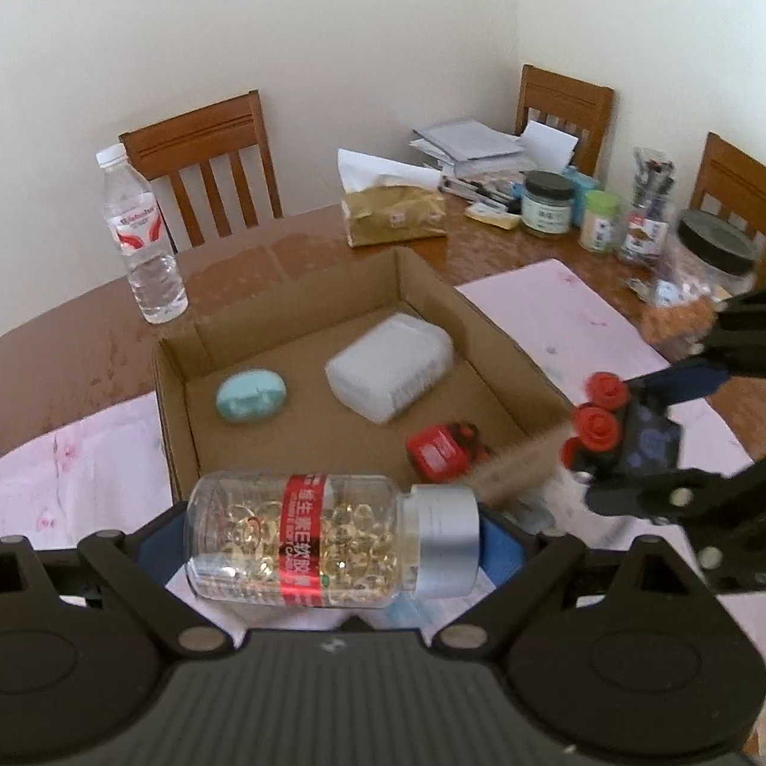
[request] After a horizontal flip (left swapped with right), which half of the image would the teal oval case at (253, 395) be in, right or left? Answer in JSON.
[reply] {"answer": "right"}
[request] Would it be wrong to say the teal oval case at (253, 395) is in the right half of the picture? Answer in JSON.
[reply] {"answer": "yes"}
